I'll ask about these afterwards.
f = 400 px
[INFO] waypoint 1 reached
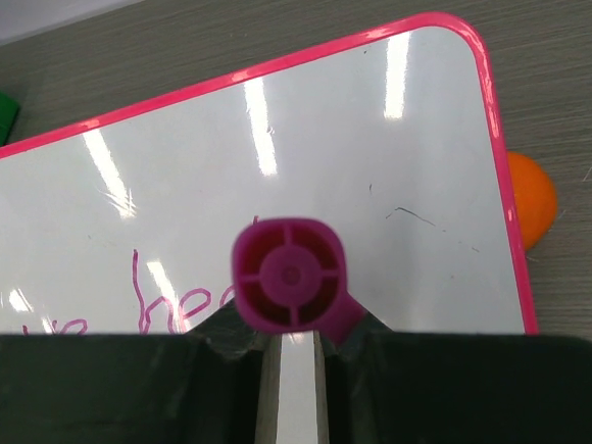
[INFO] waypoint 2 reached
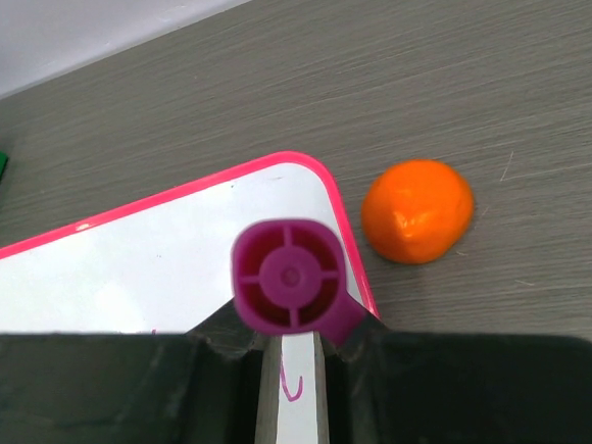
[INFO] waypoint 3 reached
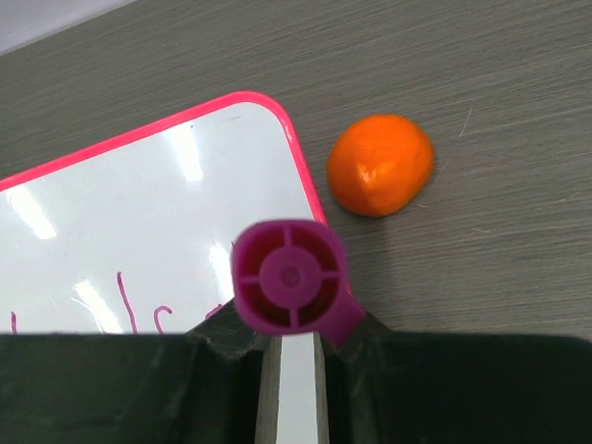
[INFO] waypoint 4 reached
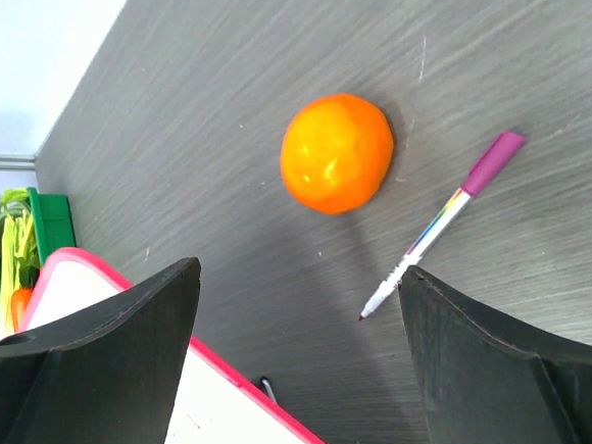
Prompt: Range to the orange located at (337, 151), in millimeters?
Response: I'd estimate 250 mm.

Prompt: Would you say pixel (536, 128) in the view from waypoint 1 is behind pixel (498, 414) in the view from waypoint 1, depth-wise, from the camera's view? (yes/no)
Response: yes

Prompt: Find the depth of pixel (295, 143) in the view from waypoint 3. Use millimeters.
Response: Pixel (295, 143) in the view from waypoint 3 sits about 209 mm away.

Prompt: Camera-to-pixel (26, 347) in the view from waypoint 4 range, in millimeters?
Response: Around 68 mm.

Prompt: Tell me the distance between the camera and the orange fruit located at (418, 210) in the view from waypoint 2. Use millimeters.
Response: It's about 276 mm away.

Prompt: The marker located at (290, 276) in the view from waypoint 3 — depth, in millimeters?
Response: 64 mm.

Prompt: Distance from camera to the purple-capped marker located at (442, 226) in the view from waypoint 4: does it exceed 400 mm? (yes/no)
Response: no

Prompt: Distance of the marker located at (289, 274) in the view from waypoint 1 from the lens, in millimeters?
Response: 64 mm or so.

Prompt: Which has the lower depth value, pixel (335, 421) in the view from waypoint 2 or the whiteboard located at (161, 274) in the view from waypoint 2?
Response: I'd say pixel (335, 421) in the view from waypoint 2.

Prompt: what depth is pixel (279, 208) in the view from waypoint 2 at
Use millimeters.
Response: That's 204 mm.

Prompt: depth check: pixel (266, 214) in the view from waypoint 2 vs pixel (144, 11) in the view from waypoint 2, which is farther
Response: Pixel (144, 11) in the view from waypoint 2 is more distant.

